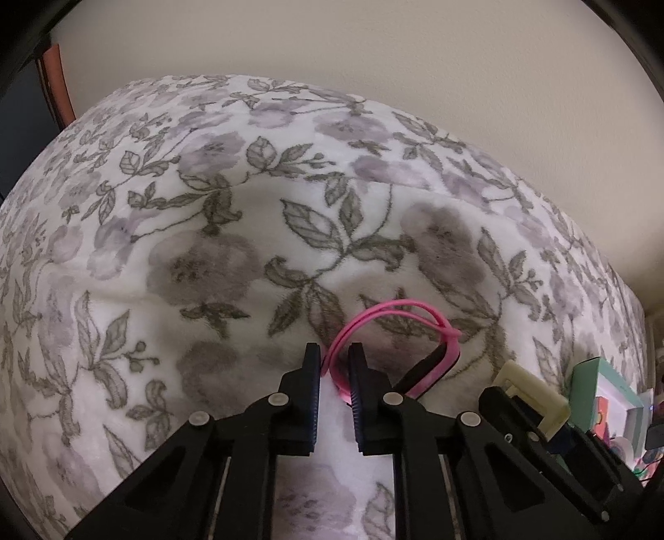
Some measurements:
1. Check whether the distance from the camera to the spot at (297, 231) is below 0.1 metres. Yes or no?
No.
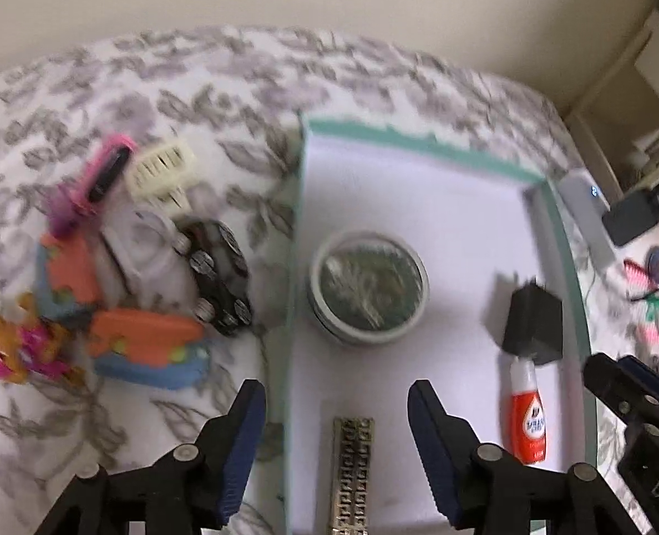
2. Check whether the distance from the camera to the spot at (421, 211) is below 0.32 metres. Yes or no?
Yes.
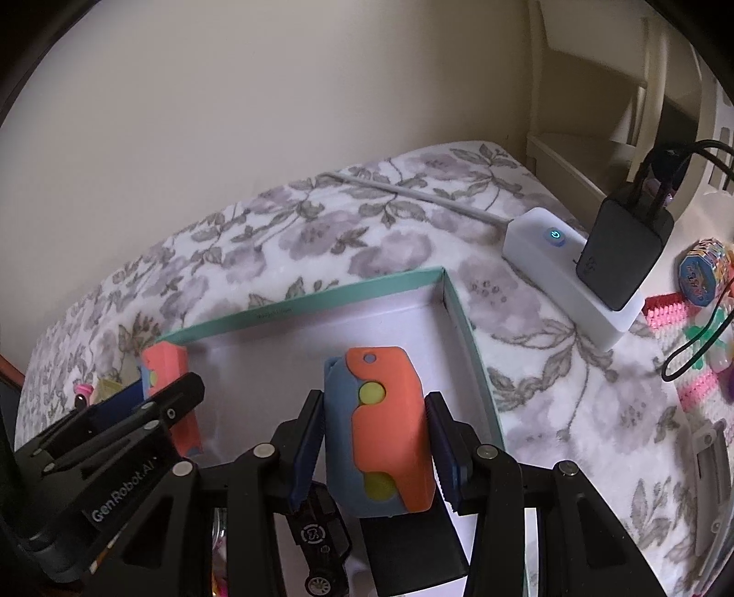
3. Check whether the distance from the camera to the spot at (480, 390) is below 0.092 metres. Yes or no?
No.
